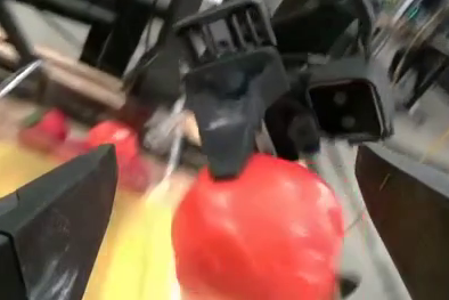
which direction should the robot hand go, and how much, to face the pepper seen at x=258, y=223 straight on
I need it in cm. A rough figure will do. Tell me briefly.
The offset is 1 cm right and 4 cm down.
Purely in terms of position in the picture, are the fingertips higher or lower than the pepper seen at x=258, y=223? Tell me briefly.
In the picture, the fingertips appear higher than the pepper seen at x=258, y=223.
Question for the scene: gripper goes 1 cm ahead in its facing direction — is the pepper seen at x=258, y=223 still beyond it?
Yes
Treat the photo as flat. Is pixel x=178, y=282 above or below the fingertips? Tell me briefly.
Pixel x=178, y=282 appears below the fingertips in the photo.
